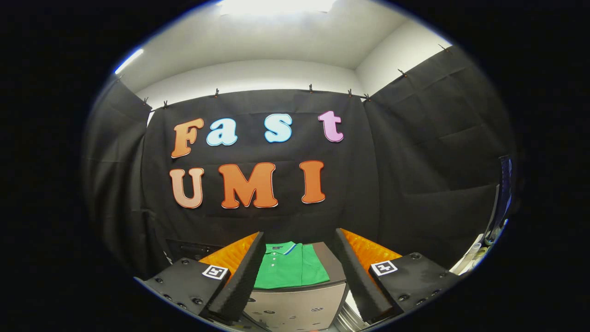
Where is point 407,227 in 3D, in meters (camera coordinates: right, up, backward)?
(0.922, -0.543, -0.963)

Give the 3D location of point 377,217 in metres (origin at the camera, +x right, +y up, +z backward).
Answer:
(0.733, -0.488, -1.228)

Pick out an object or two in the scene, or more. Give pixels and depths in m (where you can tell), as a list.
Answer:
- green polo shirt [290, 269]: 0.403 m
- grey washing machine [295, 308]

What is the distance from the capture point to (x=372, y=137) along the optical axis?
4.528ft

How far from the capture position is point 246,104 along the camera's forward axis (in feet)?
3.876

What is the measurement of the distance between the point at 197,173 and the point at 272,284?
1.001 meters

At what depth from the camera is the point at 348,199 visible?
3.883 feet

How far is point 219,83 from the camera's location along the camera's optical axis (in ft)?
4.142

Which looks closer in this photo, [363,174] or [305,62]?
[363,174]

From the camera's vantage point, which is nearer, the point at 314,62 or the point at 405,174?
the point at 405,174

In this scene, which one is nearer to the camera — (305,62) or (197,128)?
(197,128)

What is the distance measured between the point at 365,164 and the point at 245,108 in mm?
1219

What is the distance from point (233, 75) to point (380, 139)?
1.843m

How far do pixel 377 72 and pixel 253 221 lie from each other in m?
2.478

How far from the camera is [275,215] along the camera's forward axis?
1030 millimetres

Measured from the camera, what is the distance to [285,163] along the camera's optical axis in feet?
3.661

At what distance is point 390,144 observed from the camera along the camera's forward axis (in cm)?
118.8

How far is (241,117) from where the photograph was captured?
1139 millimetres
